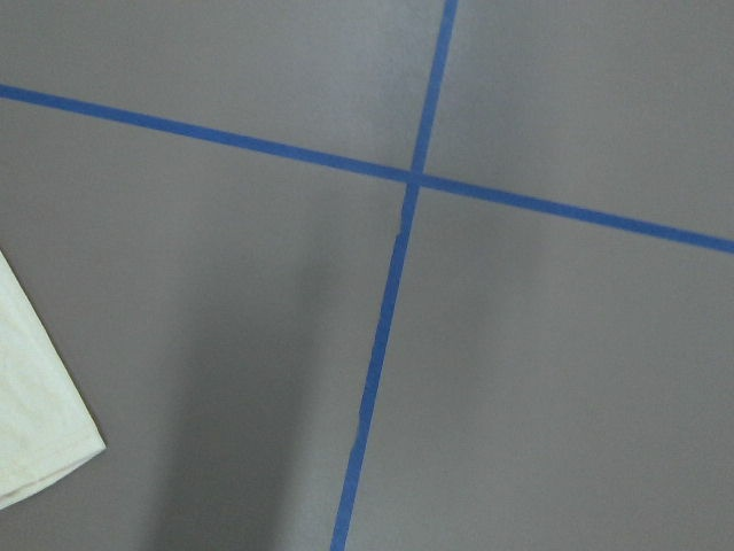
Query: What is the depth value of point (602, 59)?
Result: approx. 42.0 centimeters
Query: Using depth, how far is point (166, 36) from point (329, 394)?
Result: approx. 30.6 centimeters
Query: i need the depth for point (119, 325)
Result: approx. 38.9 centimeters
Query: How far apart, point to point, are point (642, 442) and point (119, 325)?
Result: approx. 39.1 centimeters
Query: quick q: point (137, 481) under 90 centimeters from the cam? True or false?
Result: true
Query: What's the z-distance of point (642, 442) from the camera?
Result: approx. 38.5 centimeters
